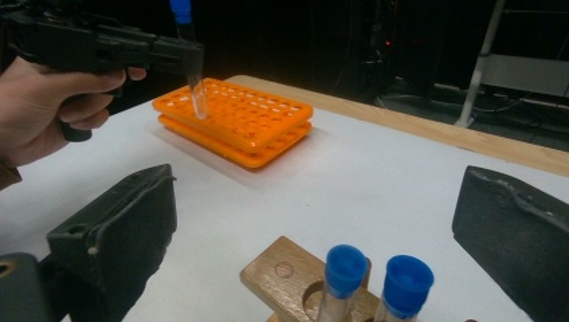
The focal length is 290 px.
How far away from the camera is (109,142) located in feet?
1.53

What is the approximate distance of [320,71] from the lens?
5.456 feet

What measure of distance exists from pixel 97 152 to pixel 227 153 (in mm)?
224

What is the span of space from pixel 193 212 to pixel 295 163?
14.1 cm

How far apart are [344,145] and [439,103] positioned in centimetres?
176.2

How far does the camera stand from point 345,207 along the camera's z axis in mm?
310

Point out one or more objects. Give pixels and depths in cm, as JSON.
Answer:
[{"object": "wooden rack", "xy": [302, 285], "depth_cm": 14.7}]

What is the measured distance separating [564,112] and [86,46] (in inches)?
88.57

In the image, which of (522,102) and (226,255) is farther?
(522,102)

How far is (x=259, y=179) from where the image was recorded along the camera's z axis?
36.0cm

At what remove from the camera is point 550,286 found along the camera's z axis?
0.202 feet

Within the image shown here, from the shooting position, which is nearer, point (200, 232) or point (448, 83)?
point (200, 232)

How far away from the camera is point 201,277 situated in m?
0.25

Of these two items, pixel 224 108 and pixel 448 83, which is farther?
pixel 448 83

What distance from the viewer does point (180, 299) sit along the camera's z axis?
237mm

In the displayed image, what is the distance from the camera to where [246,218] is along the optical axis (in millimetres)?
307

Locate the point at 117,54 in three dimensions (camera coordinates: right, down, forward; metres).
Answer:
(-0.127, -0.081, 0.221)

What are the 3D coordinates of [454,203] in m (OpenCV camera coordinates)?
(0.177, 0.045, 0.301)
